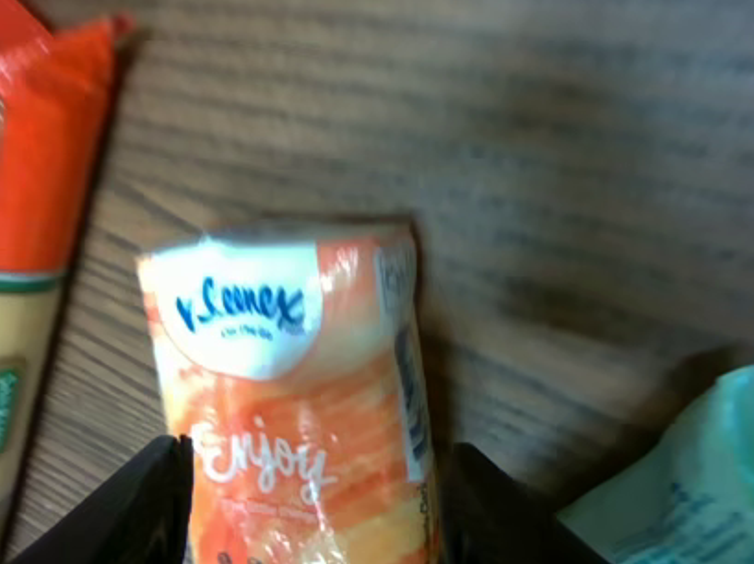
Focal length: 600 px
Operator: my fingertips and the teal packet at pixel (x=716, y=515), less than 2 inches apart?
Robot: Nope.
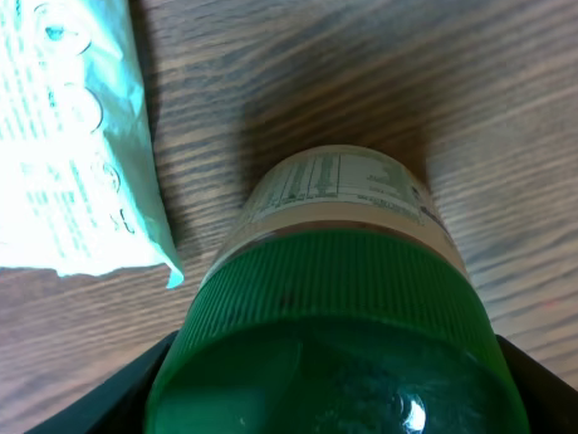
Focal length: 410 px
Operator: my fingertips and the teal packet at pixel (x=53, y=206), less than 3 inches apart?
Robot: Nope.
